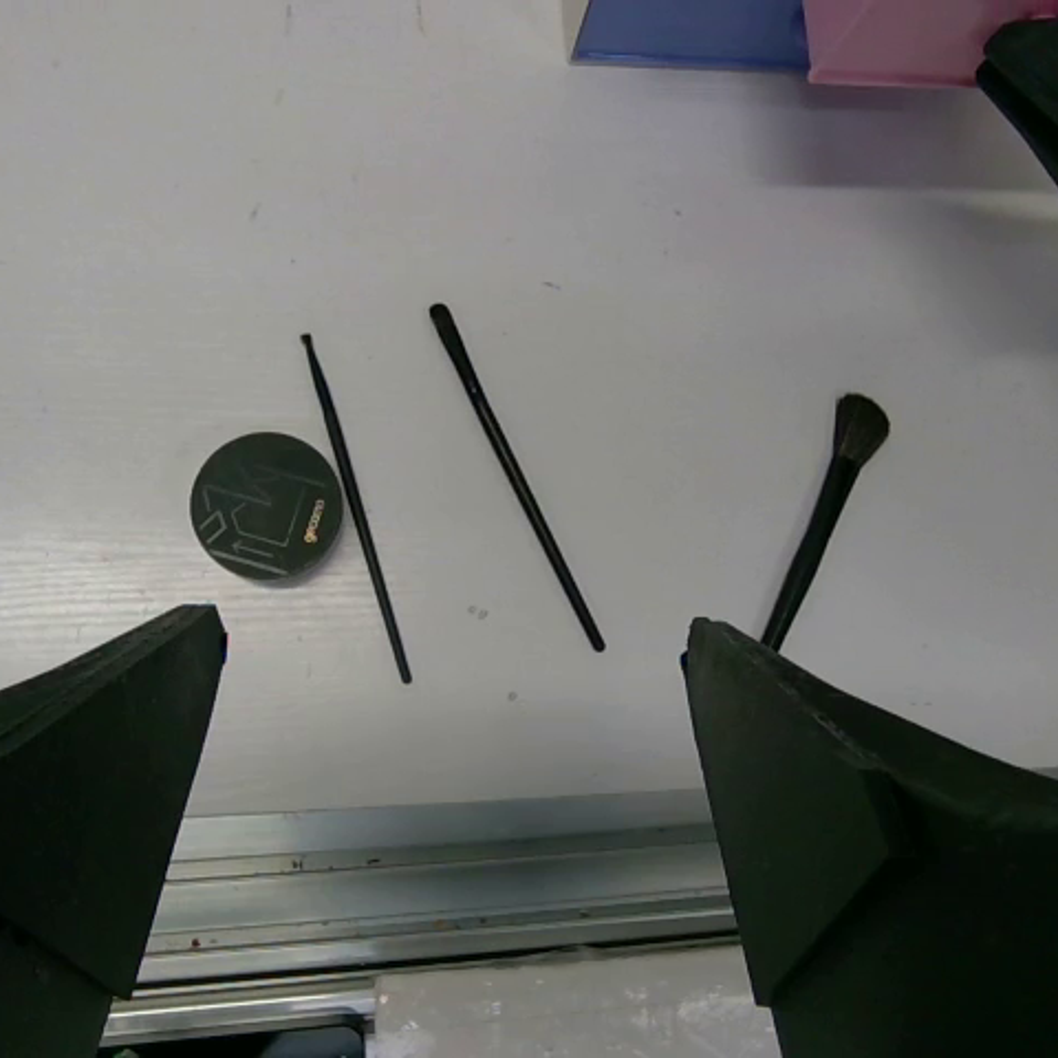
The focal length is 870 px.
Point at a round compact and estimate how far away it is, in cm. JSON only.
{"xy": [265, 505], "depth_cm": 35.6}
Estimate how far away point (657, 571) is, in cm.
40.3
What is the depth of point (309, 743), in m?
0.372
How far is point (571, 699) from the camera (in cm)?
39.0
